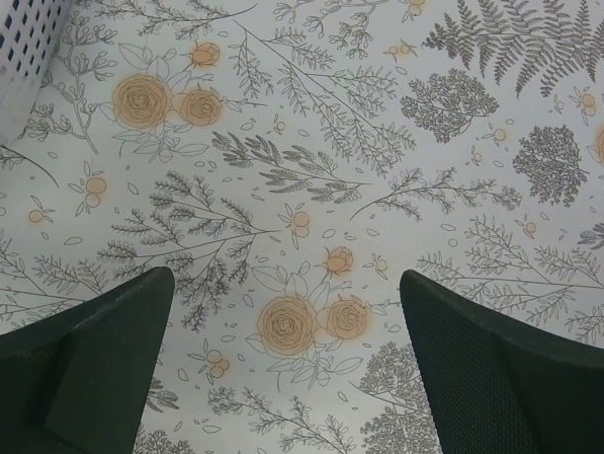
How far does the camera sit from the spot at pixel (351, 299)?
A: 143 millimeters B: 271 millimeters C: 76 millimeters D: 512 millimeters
B
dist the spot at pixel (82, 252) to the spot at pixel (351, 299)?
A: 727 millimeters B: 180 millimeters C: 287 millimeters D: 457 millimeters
B
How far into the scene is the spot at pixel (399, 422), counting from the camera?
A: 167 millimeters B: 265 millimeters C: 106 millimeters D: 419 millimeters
B
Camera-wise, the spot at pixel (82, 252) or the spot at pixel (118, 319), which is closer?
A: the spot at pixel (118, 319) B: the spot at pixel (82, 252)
A
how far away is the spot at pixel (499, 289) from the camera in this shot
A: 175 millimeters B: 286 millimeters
B
